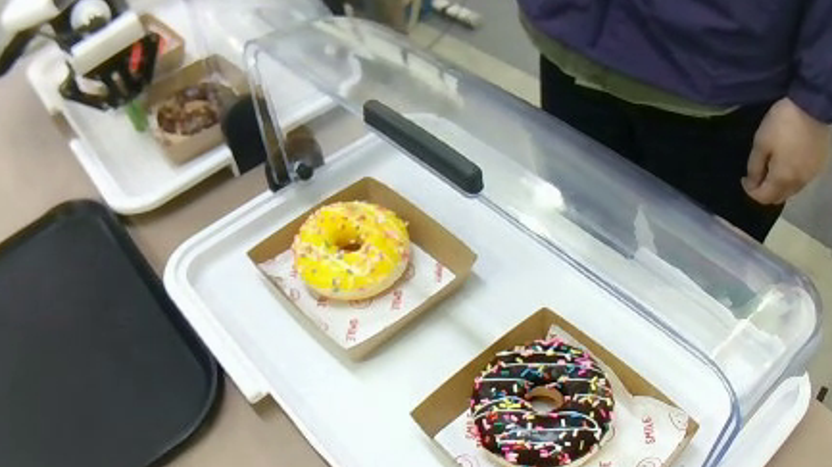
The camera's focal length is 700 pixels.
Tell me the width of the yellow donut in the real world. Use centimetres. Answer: roughly 9.4 centimeters
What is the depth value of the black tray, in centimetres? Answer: roughly 52.8 centimeters
